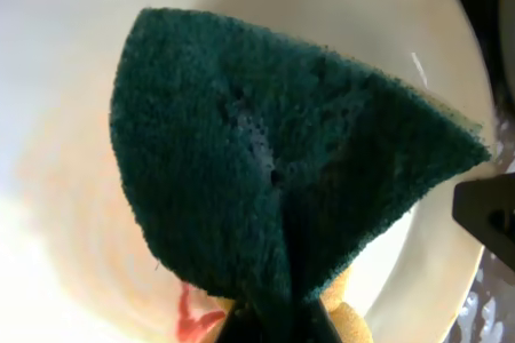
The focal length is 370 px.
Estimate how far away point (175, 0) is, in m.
0.101
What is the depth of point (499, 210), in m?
0.126
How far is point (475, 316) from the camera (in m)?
0.185
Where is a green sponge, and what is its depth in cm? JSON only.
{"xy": [282, 148], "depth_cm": 8.3}
